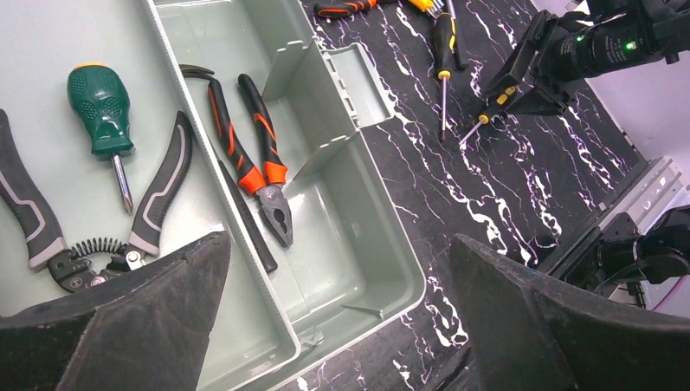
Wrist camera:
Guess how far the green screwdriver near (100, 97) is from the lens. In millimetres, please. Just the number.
236

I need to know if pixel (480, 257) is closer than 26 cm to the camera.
Yes

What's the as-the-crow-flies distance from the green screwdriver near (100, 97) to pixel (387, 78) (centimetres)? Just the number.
37

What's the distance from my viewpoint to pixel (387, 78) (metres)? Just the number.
0.52

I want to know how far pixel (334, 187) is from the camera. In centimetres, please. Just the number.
41

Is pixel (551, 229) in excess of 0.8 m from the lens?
No

